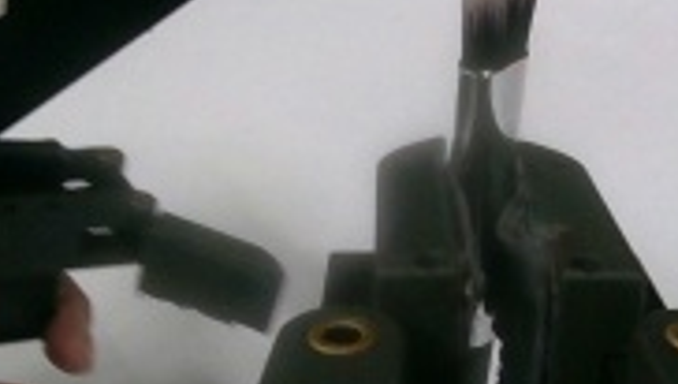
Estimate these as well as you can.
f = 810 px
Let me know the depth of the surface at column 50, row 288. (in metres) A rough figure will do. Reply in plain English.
In camera coordinates, the surface at column 50, row 288 has a depth of 0.23 metres.
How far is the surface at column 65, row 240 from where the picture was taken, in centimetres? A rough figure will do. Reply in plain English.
The depth of the surface at column 65, row 240 is 22 centimetres.
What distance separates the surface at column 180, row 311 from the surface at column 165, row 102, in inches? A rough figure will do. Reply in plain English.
In the real scene, the surface at column 180, row 311 and the surface at column 165, row 102 are separated by 6 inches, point to point.
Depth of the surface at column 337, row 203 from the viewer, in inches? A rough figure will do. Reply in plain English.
The surface at column 337, row 203 lies at roughly 14 inches from the camera.
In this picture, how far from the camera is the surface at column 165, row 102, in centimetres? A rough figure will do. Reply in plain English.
The depth of the surface at column 165, row 102 is 45 centimetres.
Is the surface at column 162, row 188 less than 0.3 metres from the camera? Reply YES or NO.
NO.
